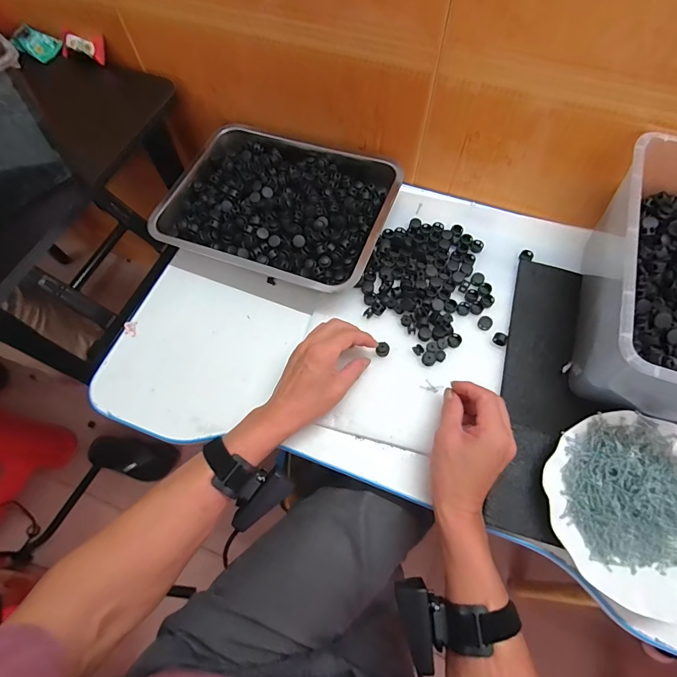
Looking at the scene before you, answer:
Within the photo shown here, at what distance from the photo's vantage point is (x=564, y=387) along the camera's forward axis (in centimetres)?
45.3

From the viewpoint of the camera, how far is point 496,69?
0.432 metres

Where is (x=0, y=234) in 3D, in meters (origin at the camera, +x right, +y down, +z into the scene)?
(-0.441, -0.136, 0.505)

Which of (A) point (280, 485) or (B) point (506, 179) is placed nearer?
(A) point (280, 485)

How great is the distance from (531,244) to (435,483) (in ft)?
1.194

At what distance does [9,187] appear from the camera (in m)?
0.466

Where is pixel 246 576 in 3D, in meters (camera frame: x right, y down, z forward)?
(-0.105, 0.271, 0.440)

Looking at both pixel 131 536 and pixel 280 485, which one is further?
pixel 280 485

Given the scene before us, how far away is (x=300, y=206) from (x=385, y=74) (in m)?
0.193

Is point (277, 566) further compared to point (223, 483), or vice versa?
point (277, 566)

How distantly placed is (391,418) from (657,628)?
0.322m

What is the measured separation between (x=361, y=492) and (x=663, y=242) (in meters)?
0.443

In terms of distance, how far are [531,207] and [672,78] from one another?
19.9 cm

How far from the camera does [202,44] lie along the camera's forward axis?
0.535 m

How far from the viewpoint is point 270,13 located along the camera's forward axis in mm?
465

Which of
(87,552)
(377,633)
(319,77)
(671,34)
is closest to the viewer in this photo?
(87,552)

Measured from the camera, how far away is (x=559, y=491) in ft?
1.294

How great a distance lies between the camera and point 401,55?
461mm

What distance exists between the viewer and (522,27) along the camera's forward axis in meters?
0.387

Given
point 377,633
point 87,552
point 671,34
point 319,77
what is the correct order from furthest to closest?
point 319,77
point 377,633
point 671,34
point 87,552

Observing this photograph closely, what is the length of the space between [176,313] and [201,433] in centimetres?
17.1

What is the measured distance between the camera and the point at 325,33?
18.43 inches

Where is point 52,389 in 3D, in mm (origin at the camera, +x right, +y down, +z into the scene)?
(-845, 152, 1144)
